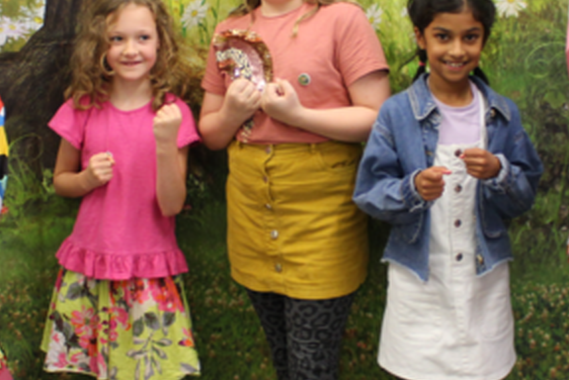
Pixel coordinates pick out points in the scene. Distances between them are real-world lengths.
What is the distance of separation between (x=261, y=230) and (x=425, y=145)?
502 millimetres

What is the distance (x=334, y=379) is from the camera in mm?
2344

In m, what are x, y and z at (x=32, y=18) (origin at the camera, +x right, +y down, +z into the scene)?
(-0.77, -0.53, 2.56)

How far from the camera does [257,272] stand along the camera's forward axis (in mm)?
2322

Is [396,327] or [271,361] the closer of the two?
[396,327]

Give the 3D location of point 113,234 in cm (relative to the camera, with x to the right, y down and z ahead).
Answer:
(-47, 12, 236)

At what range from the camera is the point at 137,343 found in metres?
2.37

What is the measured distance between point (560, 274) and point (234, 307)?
98 cm

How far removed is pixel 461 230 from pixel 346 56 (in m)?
0.54

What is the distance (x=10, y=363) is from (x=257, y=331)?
0.80 meters

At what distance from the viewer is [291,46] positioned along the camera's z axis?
2.23 meters

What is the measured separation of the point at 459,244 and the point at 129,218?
2.95 ft

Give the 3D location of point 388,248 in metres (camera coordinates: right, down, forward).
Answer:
(0.27, 0.15, 2.21)

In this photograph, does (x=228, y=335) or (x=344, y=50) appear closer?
(x=344, y=50)

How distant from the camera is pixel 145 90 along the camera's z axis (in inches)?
94.6

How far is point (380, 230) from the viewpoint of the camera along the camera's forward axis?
249cm

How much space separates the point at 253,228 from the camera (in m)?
2.31

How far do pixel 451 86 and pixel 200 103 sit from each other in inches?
30.8

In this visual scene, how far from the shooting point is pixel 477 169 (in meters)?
2.03

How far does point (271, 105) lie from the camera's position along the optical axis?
2.15 metres
